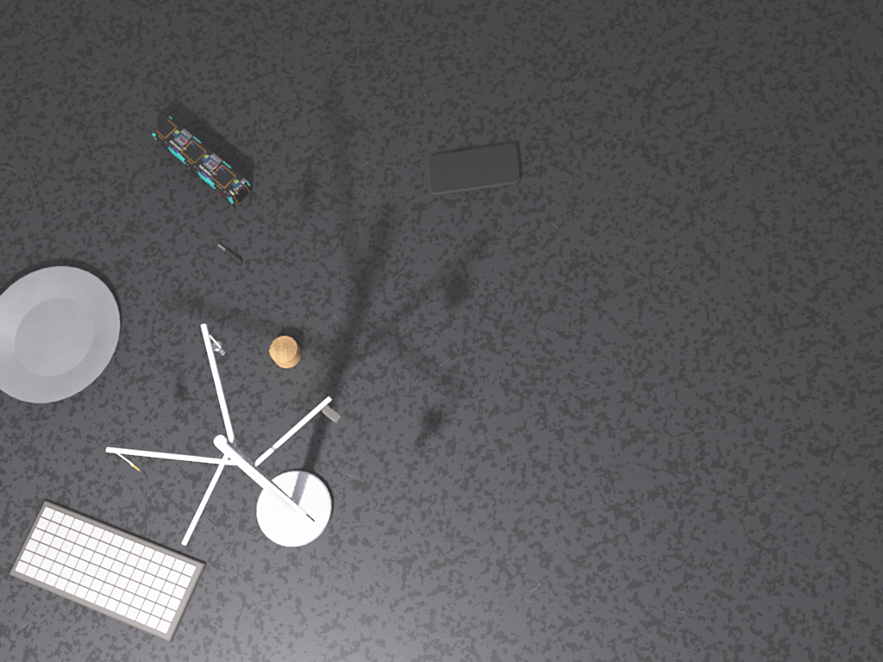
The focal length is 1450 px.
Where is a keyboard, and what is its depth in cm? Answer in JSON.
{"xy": [108, 571], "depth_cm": 231.6}
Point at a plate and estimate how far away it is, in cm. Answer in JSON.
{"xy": [55, 334], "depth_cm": 249.0}
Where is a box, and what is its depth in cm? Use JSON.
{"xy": [203, 162], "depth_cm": 252.3}
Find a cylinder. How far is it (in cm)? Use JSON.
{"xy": [284, 352], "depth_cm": 238.5}
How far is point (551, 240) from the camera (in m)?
2.41
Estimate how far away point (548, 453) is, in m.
2.28
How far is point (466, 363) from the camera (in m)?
2.36
